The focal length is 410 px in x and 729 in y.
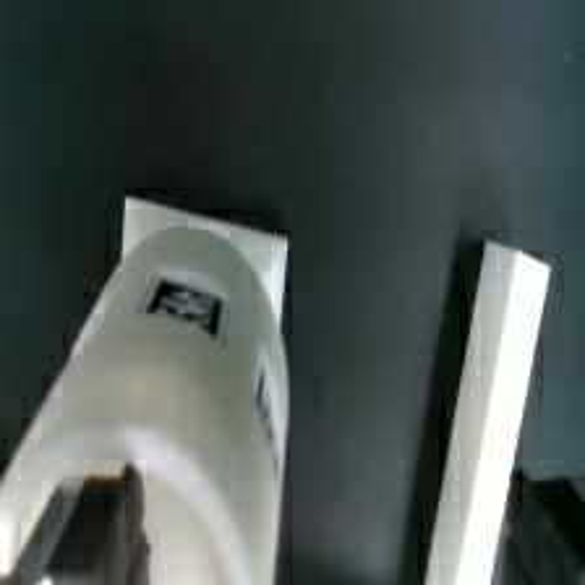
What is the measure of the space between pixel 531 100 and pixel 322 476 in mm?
178

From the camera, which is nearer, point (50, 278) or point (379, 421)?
point (50, 278)

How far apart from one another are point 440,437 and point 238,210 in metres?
0.147

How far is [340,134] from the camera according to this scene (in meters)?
0.233

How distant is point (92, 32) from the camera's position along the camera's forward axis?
212mm

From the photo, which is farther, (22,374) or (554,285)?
(554,285)

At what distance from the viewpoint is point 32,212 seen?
8.48 inches

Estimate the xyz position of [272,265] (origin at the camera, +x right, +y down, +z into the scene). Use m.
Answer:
(-0.013, -0.007, 0.228)

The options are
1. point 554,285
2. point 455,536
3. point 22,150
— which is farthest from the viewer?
point 554,285

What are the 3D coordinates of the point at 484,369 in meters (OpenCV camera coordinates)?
(0.107, 0.026, 0.235)

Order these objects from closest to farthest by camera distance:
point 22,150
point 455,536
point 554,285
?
point 22,150 < point 455,536 < point 554,285

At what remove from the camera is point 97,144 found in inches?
8.54

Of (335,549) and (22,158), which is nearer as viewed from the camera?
(22,158)

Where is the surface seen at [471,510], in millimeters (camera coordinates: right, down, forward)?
(97, 70, 230)

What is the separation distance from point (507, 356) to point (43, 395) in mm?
253

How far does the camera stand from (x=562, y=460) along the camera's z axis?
0.271 m

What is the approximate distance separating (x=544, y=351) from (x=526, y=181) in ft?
0.206

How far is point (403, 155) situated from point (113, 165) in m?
0.160

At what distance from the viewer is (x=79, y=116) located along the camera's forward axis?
0.703ft

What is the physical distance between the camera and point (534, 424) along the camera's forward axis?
26.6 centimetres

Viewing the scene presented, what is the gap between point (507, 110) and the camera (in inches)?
9.66

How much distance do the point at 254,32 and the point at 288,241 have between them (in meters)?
0.066

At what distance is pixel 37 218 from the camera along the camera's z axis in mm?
216
